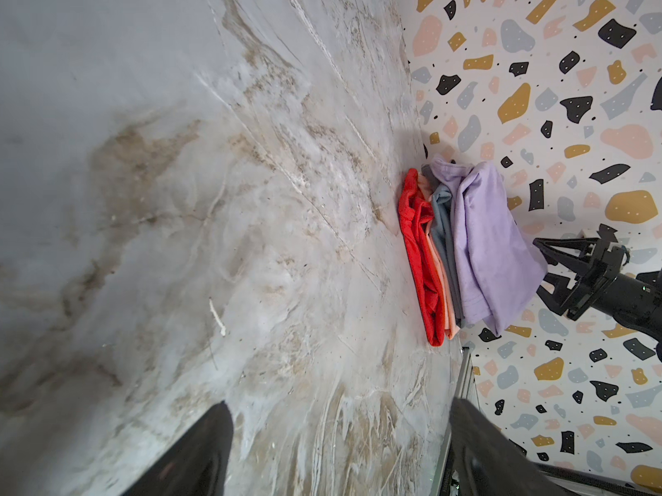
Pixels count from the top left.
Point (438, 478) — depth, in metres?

0.349 metres

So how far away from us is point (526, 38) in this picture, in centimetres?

47.0 centimetres

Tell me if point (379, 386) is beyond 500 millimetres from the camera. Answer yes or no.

no

